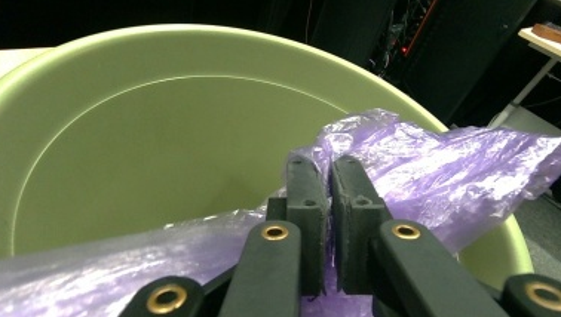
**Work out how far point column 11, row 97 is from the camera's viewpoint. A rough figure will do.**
Approx. 12 centimeters

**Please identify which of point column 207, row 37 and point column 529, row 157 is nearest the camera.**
Point column 529, row 157

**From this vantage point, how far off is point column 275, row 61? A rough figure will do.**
Approx. 22 centimeters

